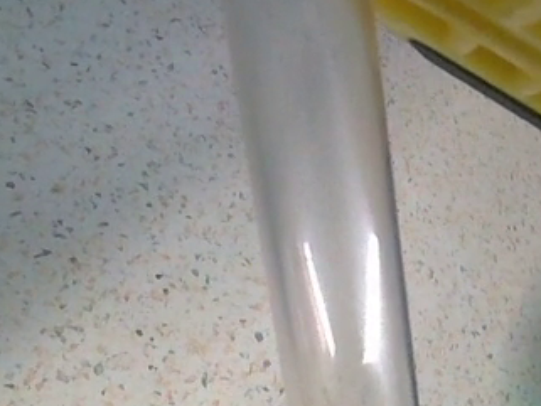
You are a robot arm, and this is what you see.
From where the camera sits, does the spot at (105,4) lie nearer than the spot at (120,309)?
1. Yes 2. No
2.
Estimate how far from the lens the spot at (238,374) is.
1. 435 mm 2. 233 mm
2.
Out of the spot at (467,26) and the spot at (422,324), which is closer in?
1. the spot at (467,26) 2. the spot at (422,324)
1.
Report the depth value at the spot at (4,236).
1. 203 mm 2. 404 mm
1.
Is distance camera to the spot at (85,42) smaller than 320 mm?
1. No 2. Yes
2.
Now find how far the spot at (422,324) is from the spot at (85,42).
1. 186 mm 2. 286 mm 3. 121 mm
1.
